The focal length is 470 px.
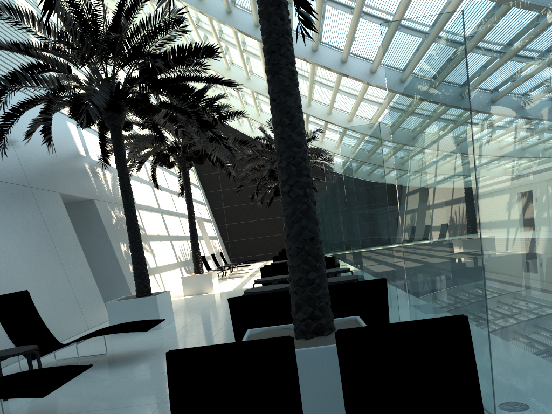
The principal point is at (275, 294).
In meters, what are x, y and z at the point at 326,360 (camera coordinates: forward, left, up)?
(3.20, -0.34, -0.45)

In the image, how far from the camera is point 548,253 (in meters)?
2.27

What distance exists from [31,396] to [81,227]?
10.7 meters

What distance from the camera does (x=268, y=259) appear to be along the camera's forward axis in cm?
3402

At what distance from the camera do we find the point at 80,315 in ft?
33.5

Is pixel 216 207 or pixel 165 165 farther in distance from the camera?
pixel 216 207

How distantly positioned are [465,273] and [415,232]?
1.40ft

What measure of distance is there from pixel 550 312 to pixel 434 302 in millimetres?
860

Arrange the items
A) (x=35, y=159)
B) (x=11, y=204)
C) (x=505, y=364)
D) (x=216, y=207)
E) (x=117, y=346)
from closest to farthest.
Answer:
1. (x=505, y=364)
2. (x=117, y=346)
3. (x=11, y=204)
4. (x=35, y=159)
5. (x=216, y=207)

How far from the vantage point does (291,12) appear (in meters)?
13.5

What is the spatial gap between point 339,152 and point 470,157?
24723 mm

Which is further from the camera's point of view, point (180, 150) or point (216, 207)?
point (216, 207)

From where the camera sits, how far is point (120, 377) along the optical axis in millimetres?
5723

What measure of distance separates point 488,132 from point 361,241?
3.16 meters

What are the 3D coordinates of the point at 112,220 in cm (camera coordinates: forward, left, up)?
(1410, 489, 223)

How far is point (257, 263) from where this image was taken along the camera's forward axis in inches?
1276

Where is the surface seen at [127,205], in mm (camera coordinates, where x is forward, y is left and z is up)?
(9355, 2956, 1768)

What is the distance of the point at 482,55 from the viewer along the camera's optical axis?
2709 mm

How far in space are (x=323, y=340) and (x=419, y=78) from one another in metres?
1.88

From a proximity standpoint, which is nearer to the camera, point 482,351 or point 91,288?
point 482,351

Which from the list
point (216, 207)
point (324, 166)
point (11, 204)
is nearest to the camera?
point (324, 166)

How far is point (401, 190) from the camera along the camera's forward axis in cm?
304

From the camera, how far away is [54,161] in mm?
11597
